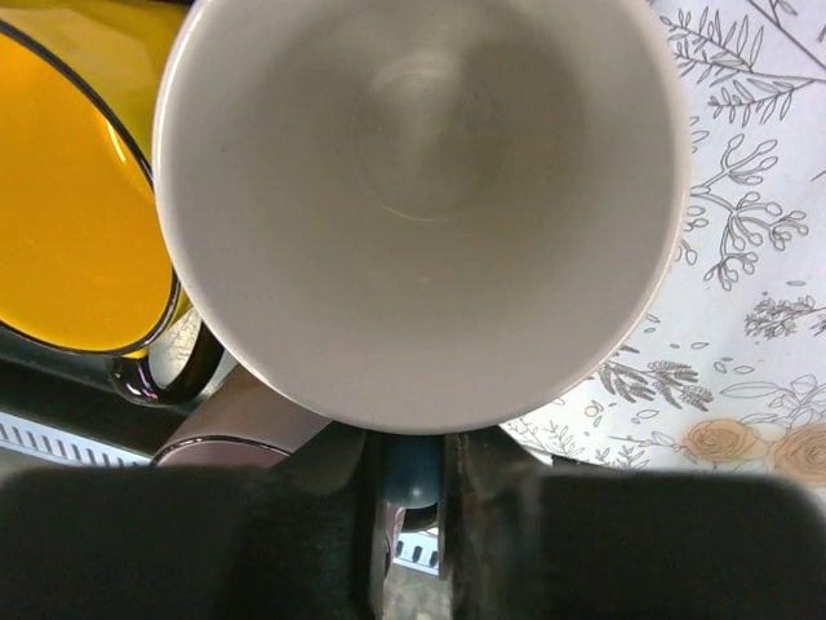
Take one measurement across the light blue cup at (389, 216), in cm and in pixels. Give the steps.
Actual size ≈ 8.4 cm
Edges: (160, 216), (682, 216)
Size in pixels = 682 − 160 = 522 px
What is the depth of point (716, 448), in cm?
22.4
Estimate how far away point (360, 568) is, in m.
0.064
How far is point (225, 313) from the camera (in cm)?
8.7
